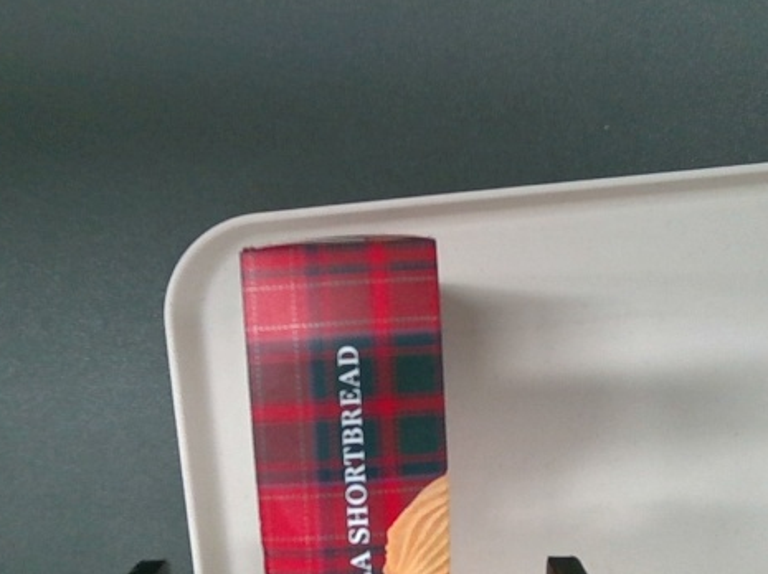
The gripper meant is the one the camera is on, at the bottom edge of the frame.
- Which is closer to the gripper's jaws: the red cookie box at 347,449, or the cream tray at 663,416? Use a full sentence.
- Comparing distances from the fingertips to the red cookie box at 347,449 and to the cream tray at 663,416, the shorter one belongs to the red cookie box.
